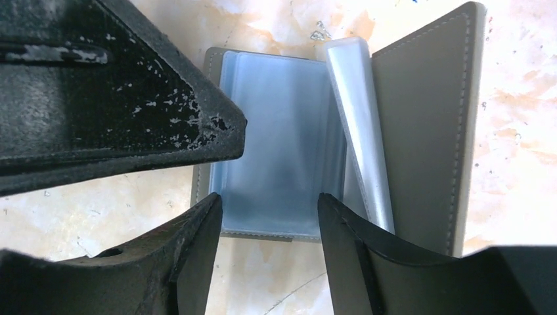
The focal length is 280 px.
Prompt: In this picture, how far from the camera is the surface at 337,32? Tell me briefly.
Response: About 16.5 centimetres from the camera.

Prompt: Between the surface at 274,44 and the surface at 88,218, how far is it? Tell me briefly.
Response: Straight line: 14.1 centimetres.

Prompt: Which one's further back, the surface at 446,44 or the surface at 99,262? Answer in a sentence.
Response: The surface at 446,44 is further.

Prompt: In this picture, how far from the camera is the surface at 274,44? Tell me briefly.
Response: About 16.2 centimetres from the camera.

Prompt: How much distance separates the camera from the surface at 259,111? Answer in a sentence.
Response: I'd say 15.2 centimetres.

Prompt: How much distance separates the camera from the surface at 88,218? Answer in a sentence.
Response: I'd estimate 15.4 centimetres.

